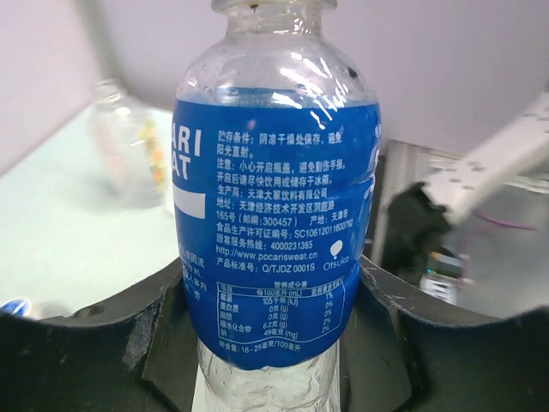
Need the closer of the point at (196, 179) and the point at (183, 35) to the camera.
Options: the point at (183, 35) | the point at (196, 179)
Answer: the point at (196, 179)
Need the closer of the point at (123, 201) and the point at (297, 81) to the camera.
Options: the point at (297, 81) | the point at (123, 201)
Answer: the point at (297, 81)
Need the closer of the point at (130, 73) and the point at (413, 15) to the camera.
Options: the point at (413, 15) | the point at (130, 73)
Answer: the point at (413, 15)
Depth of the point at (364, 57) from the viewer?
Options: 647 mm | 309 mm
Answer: 647 mm
